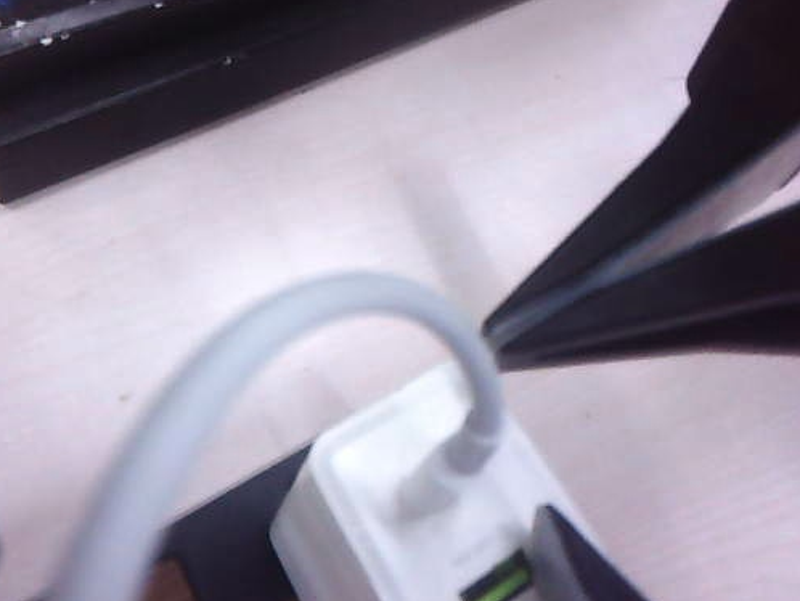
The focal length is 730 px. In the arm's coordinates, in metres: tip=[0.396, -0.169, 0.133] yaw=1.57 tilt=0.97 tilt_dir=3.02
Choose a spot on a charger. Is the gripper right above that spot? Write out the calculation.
Charger: at (423, 513)
Going straight down, the gripper lands at: (225, 545)
Error right in the image: about 0.024 m
Error up in the image: about 0.002 m
Image right, in the arm's axes = (cos(yaw), sin(yaw)) = (cos(1.57), sin(1.57)) = (0.001, 1.000)
Image up, in the arm's axes = (-sin(yaw), cos(yaw)) = (-1.000, 0.001)
Move = error right * image right + error up * image up = 0.024 * (0.001, 1.000) + 0.002 * (-1.000, 0.001) = (-0.002, 0.024) m
New position = tip + move = (0.396, -0.169) + (-0.002, 0.024) = (0.394, -0.145) m
Length of the move = sqrt((-0.002)^2 + 0.024^2) = 0.024 m
Lined up (within 0.02 m)? 0.024 >= 0.02, so no
